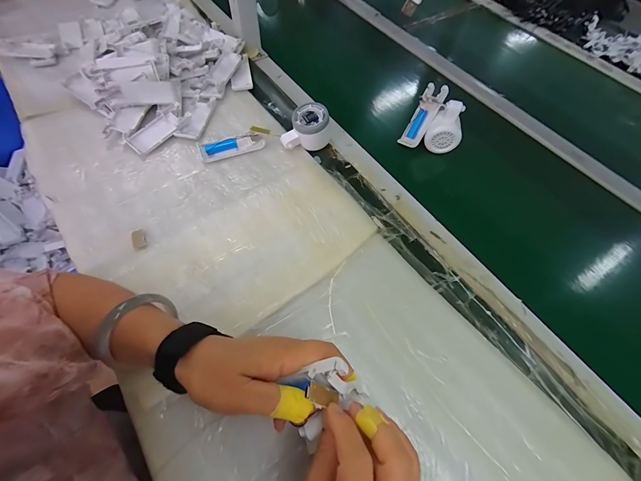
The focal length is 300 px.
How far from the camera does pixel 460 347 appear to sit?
1.147ft

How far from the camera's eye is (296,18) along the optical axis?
83.4 cm

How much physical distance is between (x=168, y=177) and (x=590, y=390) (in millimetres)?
608

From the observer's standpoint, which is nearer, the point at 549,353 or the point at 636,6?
the point at 549,353

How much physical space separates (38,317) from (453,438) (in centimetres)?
39.9

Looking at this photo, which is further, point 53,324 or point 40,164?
point 40,164

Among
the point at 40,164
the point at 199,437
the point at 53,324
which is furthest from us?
the point at 40,164

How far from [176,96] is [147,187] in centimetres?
17.1

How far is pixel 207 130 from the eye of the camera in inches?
19.79

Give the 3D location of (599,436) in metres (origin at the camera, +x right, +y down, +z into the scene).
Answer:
(0.292, 0.205, 0.310)

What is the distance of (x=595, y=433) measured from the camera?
31.1 centimetres

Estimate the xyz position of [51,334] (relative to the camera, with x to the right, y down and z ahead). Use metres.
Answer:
(-0.215, 0.074, 0.236)

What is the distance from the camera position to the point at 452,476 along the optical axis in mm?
291

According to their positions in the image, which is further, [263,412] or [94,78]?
[94,78]

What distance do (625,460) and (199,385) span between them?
42.4 centimetres

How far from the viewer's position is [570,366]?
35.2cm

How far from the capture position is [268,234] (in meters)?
0.402

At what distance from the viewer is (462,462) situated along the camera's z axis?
29.6 cm

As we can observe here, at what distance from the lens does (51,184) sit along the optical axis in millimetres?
428

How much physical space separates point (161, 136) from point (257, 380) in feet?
1.410

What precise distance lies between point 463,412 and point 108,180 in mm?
561

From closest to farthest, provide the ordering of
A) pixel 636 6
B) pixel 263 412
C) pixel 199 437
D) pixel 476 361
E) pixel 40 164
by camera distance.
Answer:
pixel 263 412, pixel 199 437, pixel 476 361, pixel 40 164, pixel 636 6

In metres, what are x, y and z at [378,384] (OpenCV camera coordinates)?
(0.065, 0.161, 0.332)
